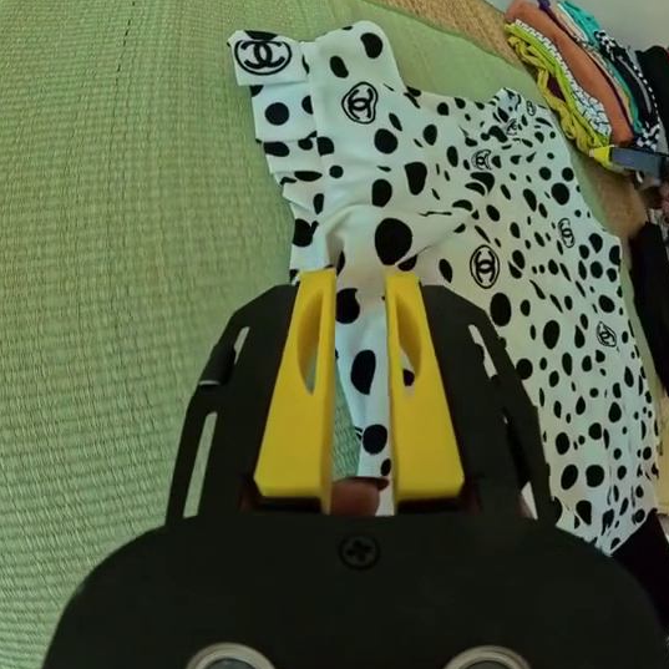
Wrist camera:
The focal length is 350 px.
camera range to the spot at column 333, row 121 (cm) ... 23.4
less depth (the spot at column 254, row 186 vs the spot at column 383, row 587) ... spot at column 383, row 587
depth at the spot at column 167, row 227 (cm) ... 19.7
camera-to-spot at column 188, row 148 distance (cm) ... 20.8
